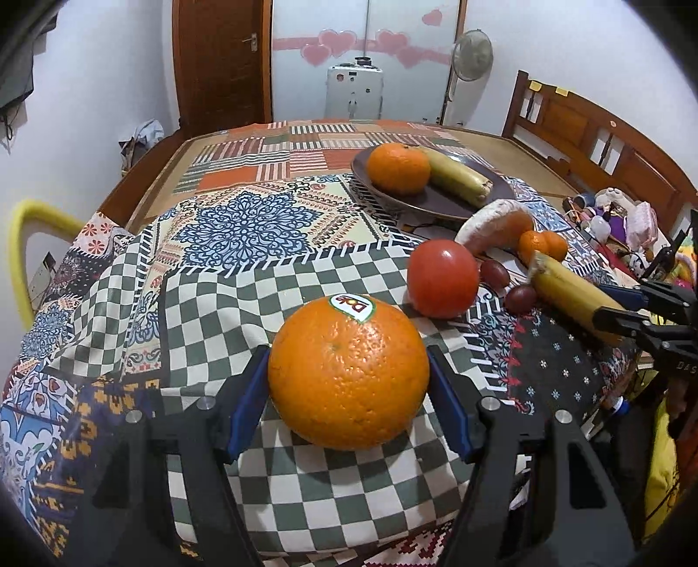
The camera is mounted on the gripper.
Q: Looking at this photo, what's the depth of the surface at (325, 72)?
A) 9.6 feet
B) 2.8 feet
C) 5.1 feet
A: C) 5.1 feet
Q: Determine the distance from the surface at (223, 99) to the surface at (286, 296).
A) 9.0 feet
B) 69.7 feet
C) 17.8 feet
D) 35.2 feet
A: A) 9.0 feet
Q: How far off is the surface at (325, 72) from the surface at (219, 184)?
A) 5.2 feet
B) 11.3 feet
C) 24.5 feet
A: A) 5.2 feet
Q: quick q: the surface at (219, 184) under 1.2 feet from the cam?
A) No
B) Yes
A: A) No
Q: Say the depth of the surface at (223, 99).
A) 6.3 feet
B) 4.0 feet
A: A) 6.3 feet
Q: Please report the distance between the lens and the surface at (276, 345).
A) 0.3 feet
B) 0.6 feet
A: A) 0.3 feet
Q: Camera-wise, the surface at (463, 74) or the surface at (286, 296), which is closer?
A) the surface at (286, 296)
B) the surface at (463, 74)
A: A) the surface at (286, 296)
